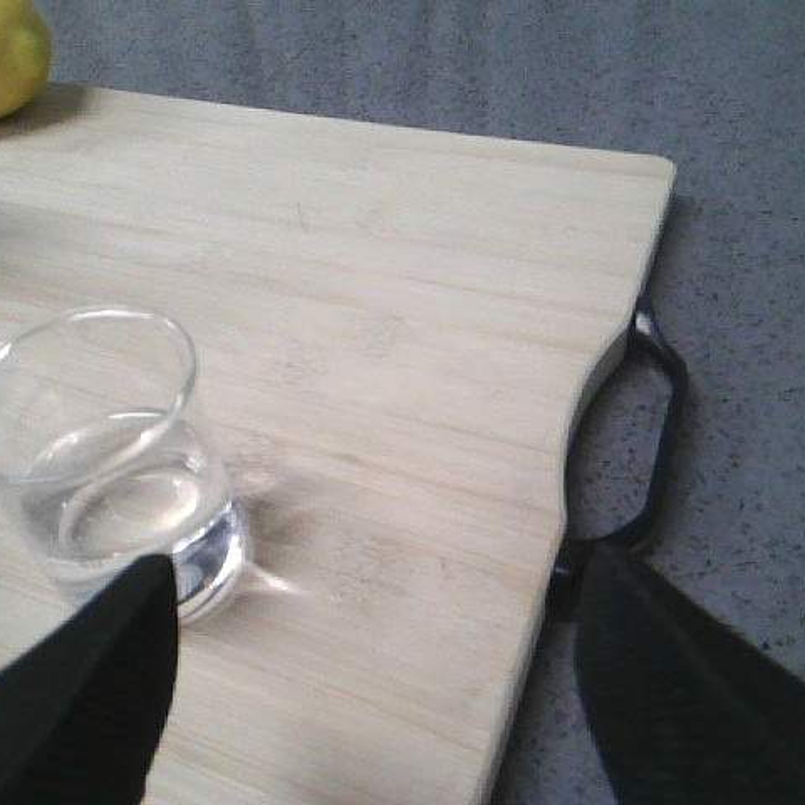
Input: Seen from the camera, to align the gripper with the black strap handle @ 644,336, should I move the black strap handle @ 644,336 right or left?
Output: left
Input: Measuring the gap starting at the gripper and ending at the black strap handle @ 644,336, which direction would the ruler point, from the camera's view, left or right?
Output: right
